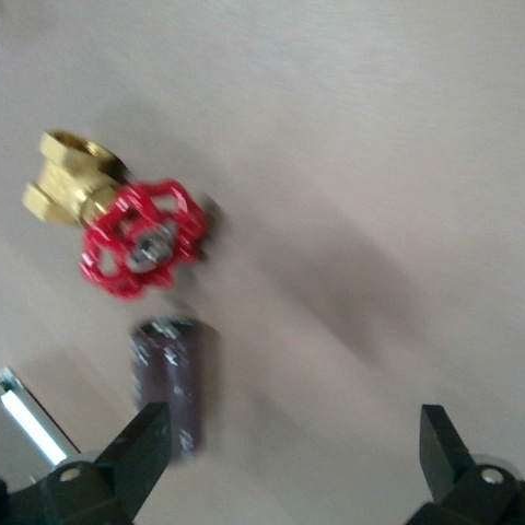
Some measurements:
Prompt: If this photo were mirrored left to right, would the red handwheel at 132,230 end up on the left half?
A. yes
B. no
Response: B

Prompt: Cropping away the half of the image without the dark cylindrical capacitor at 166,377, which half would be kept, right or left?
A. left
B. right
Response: A

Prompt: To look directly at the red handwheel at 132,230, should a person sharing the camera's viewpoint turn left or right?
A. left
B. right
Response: A

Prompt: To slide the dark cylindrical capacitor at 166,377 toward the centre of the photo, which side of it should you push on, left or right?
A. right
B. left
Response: B

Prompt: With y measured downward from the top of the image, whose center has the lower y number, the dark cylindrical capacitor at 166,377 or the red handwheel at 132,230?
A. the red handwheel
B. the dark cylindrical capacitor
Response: A

